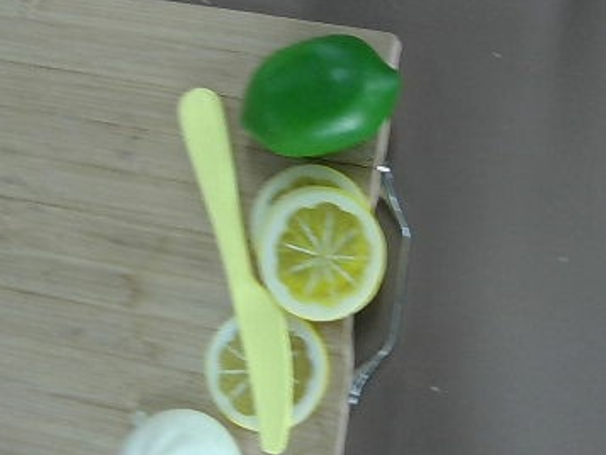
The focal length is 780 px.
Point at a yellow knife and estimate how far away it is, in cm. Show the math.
Position in the image: (262, 320)
Edge pixels: (199, 88), (288, 440)
Size in pixels = √((288 - 199)² + (440 - 88)²) = 363 px
True size ≈ 17.0 cm
Distance from the camera = focal length × true size / size in pixels = 780 × 17.0 / 363 = 36.5 cm
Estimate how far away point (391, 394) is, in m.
0.382
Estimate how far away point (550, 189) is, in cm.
37.6
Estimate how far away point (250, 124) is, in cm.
34.3
